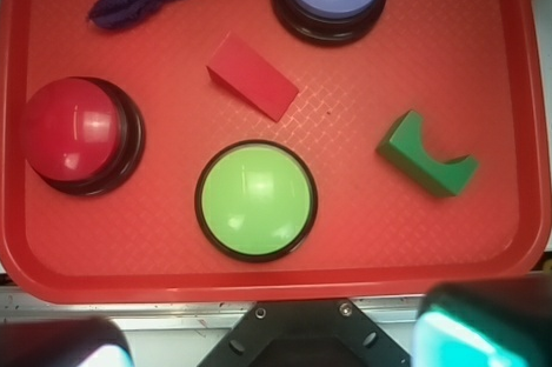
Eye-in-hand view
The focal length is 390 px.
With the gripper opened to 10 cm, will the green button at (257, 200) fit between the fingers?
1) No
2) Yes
2) Yes
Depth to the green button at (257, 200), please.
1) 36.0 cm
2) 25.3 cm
2) 25.3 cm
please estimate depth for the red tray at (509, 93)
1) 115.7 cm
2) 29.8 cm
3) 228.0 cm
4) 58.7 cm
2) 29.8 cm
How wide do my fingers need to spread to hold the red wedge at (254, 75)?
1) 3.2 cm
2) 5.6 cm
1) 3.2 cm
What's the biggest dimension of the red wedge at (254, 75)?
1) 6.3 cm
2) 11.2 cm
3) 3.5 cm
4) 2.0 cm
1) 6.3 cm
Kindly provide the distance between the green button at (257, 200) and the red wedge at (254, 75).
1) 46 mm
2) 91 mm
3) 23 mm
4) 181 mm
2) 91 mm
